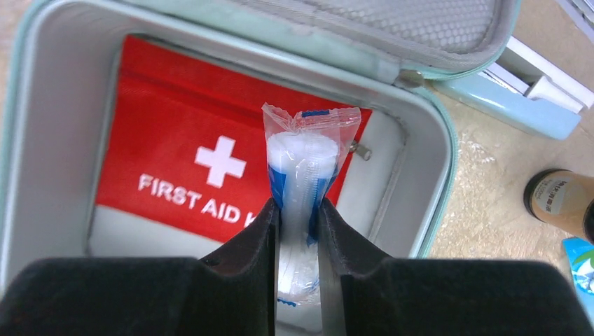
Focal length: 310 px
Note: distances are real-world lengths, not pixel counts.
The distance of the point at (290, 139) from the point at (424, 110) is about 85 millimetres.
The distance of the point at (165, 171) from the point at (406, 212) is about 177 millimetres.
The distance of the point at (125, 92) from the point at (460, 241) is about 292 millimetres.
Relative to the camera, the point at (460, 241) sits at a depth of 260 millimetres.
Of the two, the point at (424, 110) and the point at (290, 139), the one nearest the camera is the point at (290, 139).
